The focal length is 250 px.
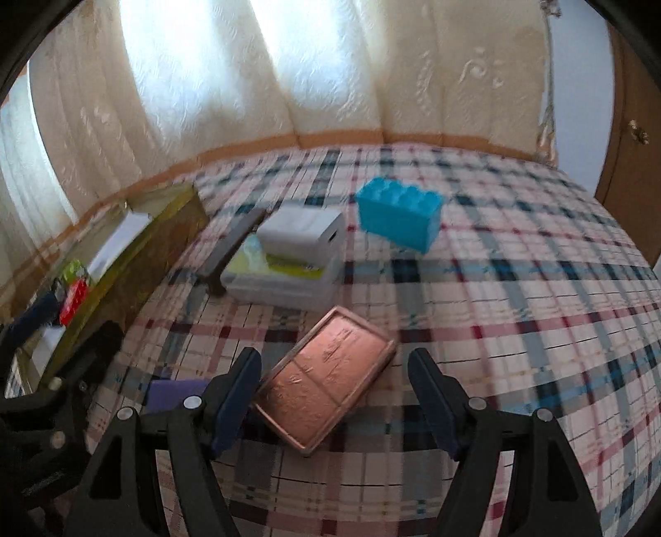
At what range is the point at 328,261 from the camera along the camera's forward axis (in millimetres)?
154

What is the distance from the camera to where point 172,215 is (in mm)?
211

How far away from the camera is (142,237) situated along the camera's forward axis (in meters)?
0.178

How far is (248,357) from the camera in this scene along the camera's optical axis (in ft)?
0.333

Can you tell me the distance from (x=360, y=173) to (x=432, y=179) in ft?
0.304

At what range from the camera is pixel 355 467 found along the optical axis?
9.8 cm

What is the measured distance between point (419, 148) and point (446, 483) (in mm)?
430

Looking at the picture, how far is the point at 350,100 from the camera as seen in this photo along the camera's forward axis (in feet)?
1.058

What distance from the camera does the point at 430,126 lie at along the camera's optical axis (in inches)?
13.50

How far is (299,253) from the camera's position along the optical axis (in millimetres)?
151

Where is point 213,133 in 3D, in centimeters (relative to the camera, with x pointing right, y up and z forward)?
(-23.1, 29.2, 38.6)

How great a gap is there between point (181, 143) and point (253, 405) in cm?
50.4

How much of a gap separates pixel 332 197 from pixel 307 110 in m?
0.211

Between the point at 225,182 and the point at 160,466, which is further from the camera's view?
the point at 225,182

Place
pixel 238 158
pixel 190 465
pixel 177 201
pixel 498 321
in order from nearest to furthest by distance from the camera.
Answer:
1. pixel 190 465
2. pixel 498 321
3. pixel 177 201
4. pixel 238 158

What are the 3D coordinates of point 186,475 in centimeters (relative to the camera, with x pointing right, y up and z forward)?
(-3.7, -4.7, 4.1)

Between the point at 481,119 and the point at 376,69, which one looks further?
the point at 481,119
